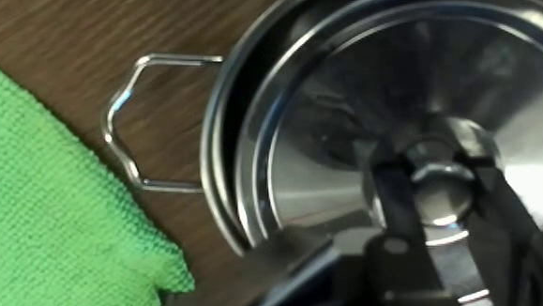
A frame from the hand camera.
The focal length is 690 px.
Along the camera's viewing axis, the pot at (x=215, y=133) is 17.8 cm out.
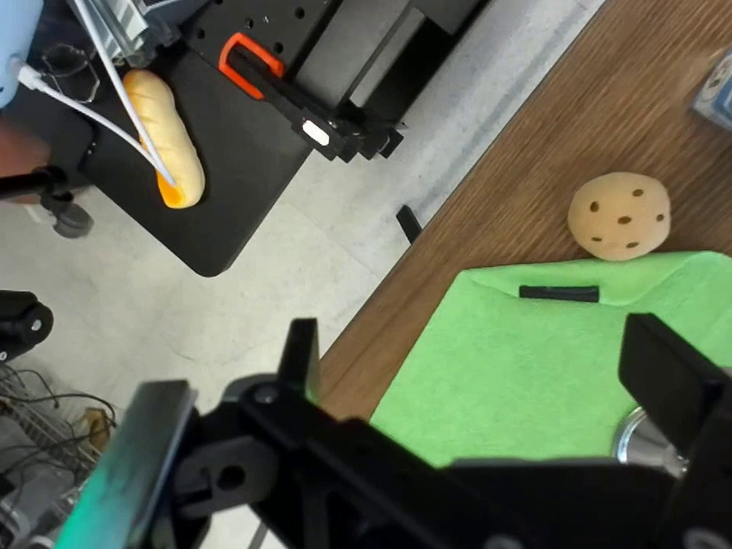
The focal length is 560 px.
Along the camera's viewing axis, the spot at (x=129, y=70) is 40.9 cm out.
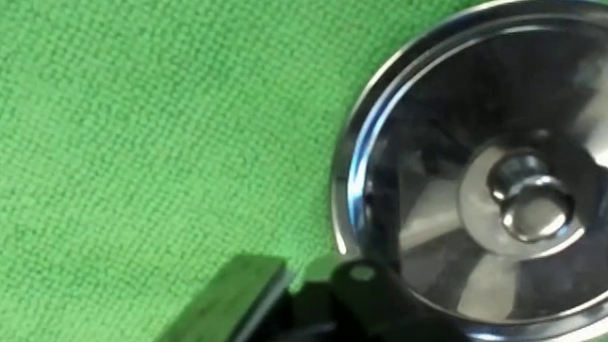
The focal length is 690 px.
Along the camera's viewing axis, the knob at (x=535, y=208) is 15.6 cm out.
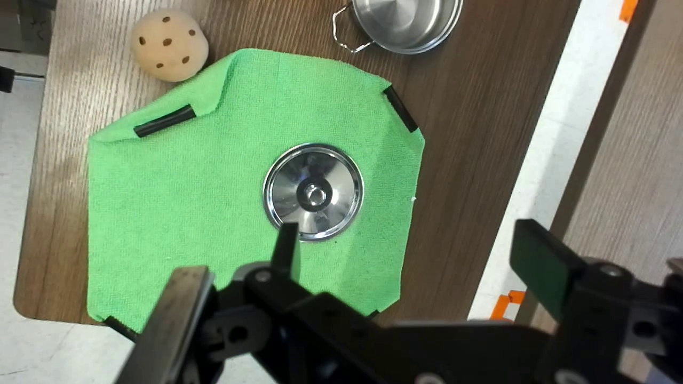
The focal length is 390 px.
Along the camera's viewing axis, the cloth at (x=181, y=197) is 34.8 cm out.
